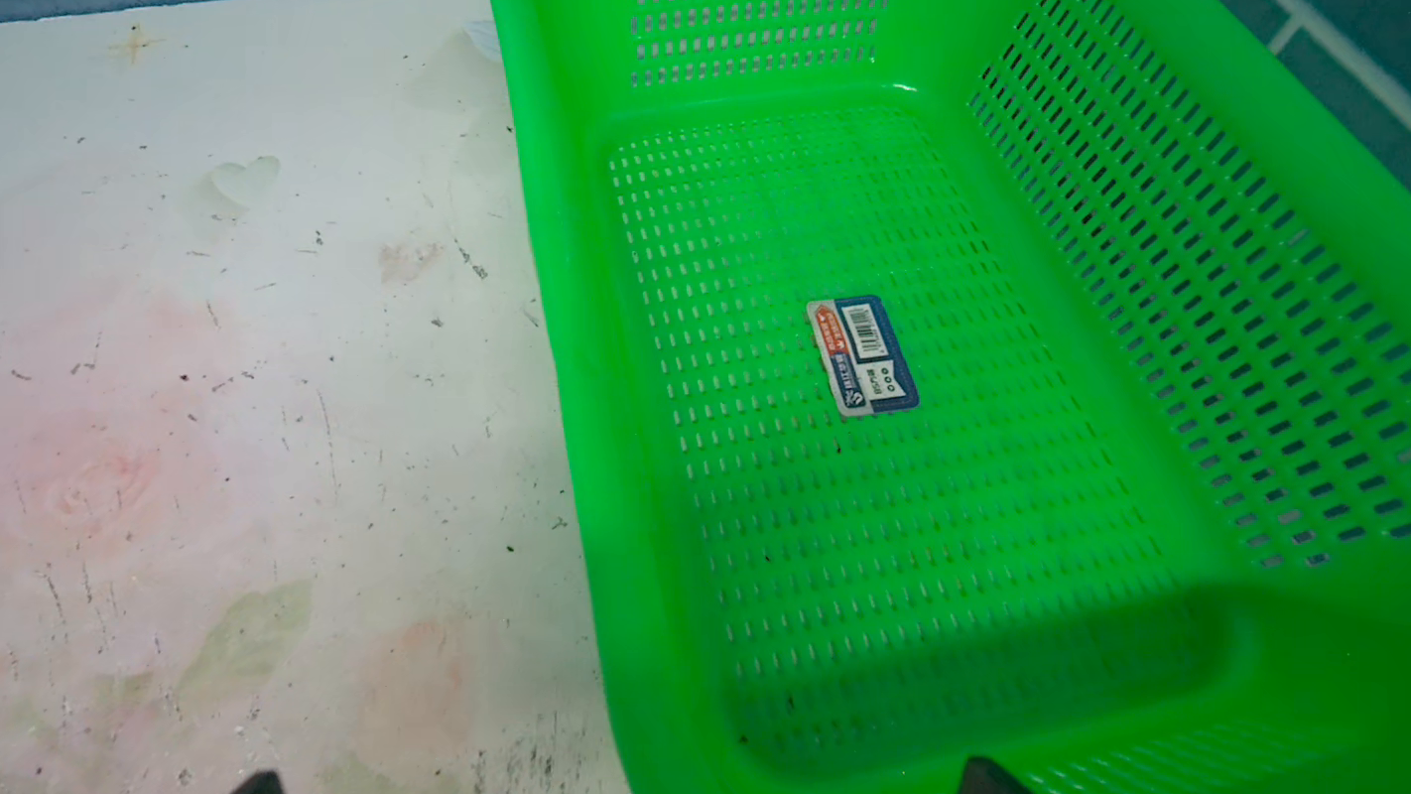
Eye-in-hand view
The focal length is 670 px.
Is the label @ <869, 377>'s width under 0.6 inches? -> No.
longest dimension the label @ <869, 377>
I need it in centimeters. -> 5.3 centimeters.
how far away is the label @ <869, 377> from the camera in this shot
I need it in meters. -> 0.287 meters.
